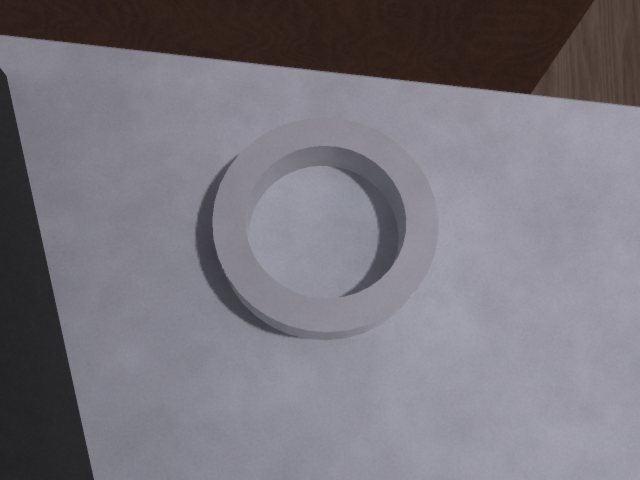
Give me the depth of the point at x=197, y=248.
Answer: 32.8 centimetres
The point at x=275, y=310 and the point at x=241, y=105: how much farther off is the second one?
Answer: 5.7 centimetres
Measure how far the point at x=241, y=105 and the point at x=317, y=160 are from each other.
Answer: 5.4 centimetres
